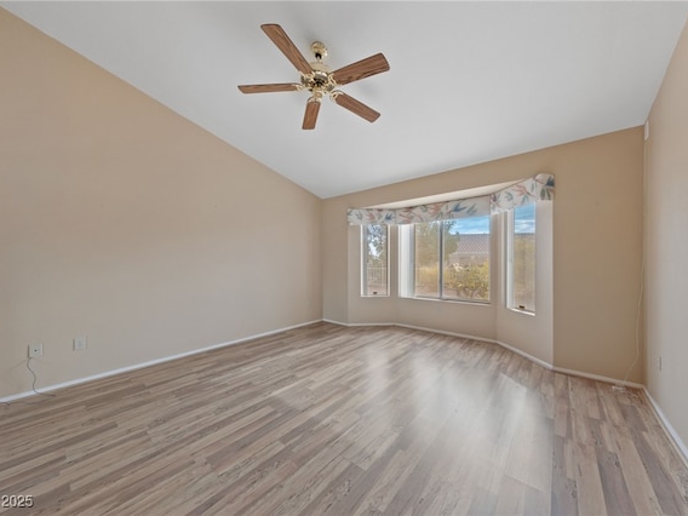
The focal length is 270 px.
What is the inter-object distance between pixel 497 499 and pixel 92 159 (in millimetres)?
4276

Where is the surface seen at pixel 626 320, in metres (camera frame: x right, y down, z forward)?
(2.59, 0.57, 2.36)

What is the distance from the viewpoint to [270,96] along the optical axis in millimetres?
2828

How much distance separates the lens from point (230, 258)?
389 cm

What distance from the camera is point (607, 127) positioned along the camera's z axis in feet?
7.89

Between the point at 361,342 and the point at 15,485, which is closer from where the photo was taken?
the point at 15,485

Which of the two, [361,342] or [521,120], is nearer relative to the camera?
[521,120]

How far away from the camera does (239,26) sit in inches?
86.8

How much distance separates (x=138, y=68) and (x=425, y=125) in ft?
9.96

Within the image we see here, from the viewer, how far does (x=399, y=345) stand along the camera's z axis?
365 cm

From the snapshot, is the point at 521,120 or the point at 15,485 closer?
the point at 15,485

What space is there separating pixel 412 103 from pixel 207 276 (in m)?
3.22

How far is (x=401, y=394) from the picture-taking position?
7.71 feet

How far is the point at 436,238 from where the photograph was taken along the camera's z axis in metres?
4.37

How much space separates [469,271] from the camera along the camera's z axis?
13.1 ft

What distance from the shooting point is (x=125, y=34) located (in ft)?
8.28

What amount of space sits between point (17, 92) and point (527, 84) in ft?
14.5

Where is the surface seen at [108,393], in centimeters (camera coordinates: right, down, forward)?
(-213, 123, 252)

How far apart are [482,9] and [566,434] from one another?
286 cm

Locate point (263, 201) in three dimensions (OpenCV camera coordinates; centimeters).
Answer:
(-124, -88, 426)

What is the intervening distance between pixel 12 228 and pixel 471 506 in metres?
3.99

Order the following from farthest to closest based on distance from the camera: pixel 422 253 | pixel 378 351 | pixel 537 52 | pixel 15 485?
1. pixel 422 253
2. pixel 378 351
3. pixel 537 52
4. pixel 15 485

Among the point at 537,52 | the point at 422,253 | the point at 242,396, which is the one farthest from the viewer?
the point at 422,253
